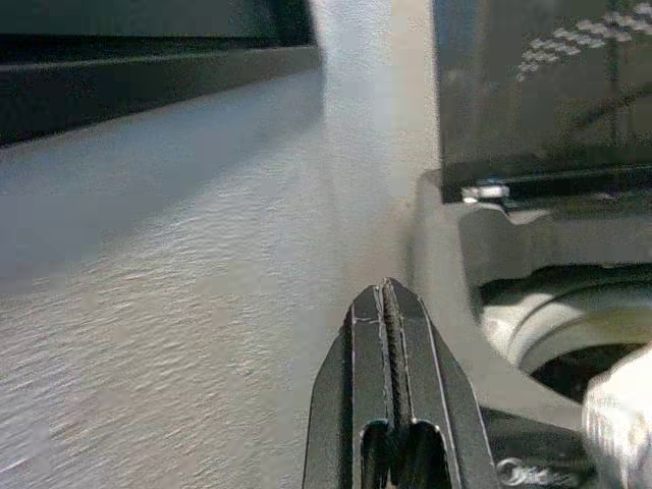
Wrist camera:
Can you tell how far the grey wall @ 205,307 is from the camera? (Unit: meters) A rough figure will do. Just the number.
0.27
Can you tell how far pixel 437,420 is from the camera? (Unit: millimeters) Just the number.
68
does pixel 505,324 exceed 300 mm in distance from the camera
yep
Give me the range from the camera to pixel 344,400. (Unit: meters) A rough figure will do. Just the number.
0.07
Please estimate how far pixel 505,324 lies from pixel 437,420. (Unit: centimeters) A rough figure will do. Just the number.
47
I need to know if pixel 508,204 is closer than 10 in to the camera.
nope
